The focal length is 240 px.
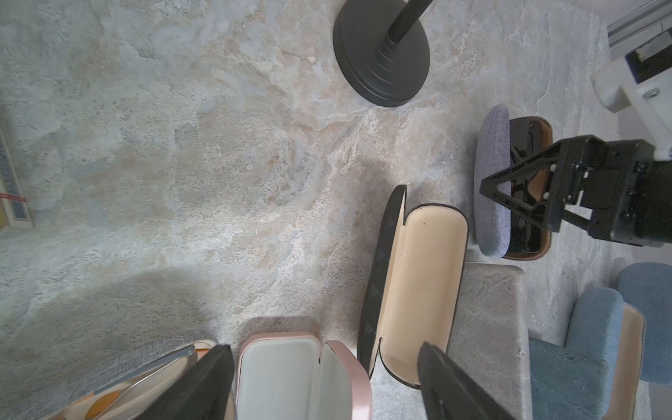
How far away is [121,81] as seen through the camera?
17.5cm

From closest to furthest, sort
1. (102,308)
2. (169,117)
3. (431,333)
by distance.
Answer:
(102,308), (169,117), (431,333)

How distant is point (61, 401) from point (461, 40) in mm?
468

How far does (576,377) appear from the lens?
0.784 ft

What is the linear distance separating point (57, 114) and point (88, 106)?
18mm

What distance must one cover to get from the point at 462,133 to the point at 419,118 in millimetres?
64

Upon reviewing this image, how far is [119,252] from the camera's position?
169mm

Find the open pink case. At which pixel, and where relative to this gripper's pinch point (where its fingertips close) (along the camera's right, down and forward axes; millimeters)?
(279, 375), offset (-39, 71, 103)

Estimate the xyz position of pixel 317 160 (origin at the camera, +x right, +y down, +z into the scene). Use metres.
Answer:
(-0.009, -0.053, 0.224)

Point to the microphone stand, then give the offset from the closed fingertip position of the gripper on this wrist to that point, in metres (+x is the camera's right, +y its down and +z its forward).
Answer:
[382, 55], offset (0.057, -0.208, 0.143)

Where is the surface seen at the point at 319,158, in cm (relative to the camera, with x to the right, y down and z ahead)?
(-0.7, -5.6, 22.5)

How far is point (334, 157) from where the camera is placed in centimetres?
23.0

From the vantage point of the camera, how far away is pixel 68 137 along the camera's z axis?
0.534 feet

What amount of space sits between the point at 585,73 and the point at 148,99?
0.634m

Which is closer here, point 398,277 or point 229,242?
point 229,242

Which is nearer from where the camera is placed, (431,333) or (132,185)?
(132,185)

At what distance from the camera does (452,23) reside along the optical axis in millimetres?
296

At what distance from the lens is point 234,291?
19.3 centimetres

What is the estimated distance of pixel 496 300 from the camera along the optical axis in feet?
0.670
